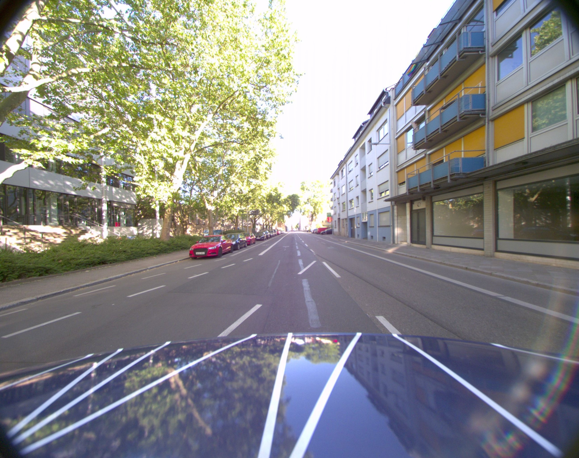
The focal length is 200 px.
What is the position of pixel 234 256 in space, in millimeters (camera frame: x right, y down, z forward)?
(-3796, 1691, 13762)

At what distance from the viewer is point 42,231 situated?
545 inches

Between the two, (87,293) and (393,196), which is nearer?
(87,293)

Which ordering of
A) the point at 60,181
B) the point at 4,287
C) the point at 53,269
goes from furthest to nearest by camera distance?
the point at 60,181 > the point at 53,269 > the point at 4,287

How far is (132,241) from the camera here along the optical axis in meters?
12.5

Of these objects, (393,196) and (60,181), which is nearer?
(393,196)

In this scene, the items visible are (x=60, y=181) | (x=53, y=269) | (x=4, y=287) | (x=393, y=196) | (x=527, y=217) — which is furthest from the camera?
(x=60, y=181)

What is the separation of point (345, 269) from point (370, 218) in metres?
16.6

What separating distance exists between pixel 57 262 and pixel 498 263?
1777cm

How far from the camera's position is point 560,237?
41.8 ft

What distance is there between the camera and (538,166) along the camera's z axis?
699cm

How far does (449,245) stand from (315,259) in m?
7.62

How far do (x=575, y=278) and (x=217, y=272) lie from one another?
11.4 meters

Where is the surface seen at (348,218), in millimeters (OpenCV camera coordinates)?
(9240, -2063, 32248)

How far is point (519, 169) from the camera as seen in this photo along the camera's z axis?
696cm

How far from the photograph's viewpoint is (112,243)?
38.7ft

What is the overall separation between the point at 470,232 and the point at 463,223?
2.36ft

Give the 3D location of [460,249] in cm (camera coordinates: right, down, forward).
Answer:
(895, 96, 1069)

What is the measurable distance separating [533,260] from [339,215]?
103 ft

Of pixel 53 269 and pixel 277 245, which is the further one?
pixel 277 245

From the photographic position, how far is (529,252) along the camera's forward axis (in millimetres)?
7572

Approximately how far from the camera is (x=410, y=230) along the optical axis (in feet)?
49.4

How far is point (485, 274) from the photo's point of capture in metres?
6.91
